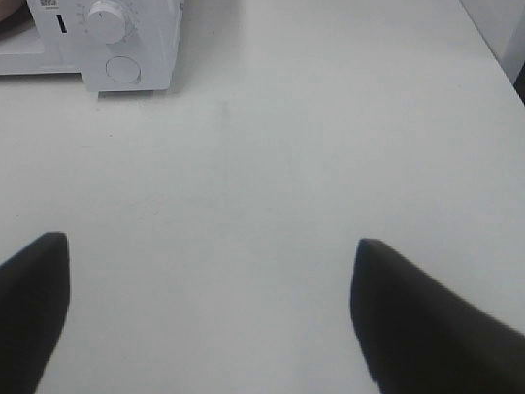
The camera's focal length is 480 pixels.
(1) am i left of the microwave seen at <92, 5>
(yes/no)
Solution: no
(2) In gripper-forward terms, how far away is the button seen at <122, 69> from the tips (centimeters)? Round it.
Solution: 39
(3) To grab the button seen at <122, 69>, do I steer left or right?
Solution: left
